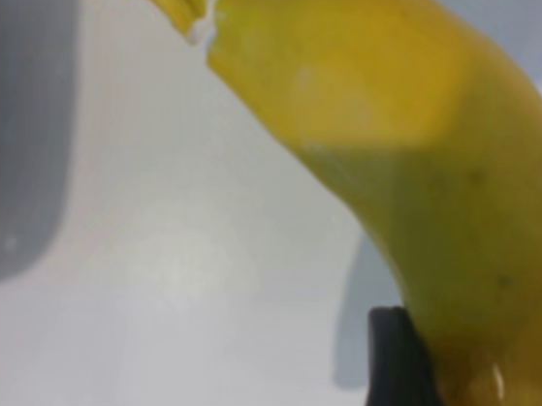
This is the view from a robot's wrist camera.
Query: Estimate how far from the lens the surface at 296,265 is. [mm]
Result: 193 mm.
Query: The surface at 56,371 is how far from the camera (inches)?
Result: 7.8 in.
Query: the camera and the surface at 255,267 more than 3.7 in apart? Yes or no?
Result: Yes.
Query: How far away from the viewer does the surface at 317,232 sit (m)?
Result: 0.190 m.
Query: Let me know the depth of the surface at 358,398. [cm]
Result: 20.6 cm.
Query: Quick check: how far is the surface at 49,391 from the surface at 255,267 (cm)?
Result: 9.5 cm.
